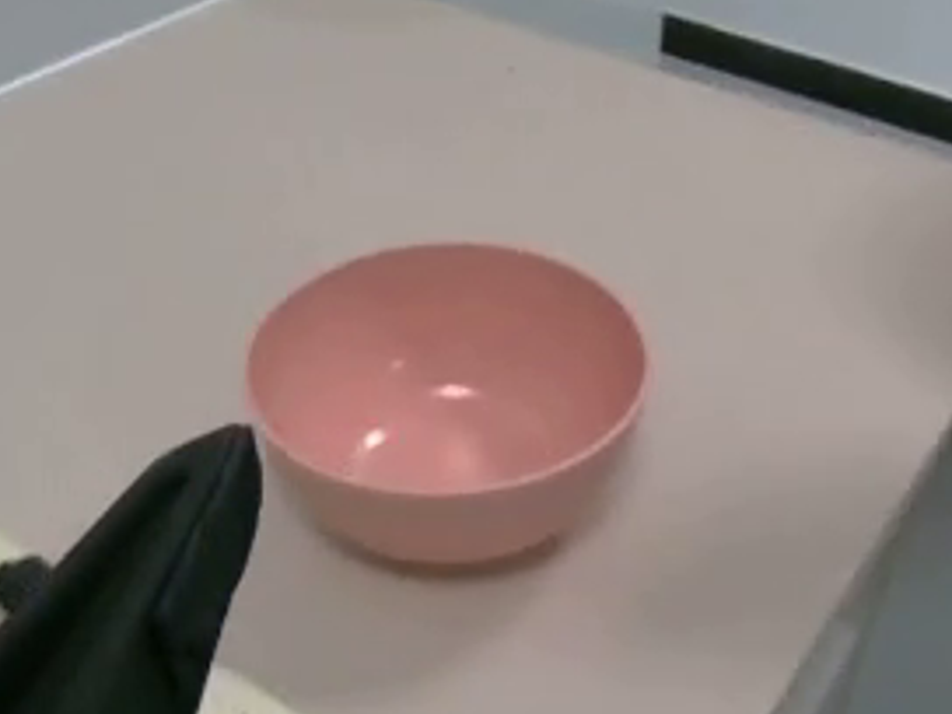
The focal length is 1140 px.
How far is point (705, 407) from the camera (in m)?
0.512
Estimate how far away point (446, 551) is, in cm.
39.6
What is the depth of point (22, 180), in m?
0.631
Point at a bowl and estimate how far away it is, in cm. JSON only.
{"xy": [446, 362], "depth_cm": 47.7}
